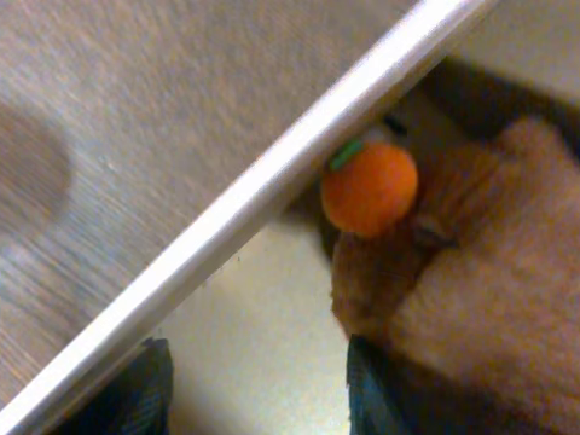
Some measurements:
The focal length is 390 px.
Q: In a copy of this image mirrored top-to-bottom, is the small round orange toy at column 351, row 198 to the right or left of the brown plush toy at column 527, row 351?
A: Left
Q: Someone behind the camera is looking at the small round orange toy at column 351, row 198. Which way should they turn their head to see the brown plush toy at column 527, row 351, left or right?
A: Right
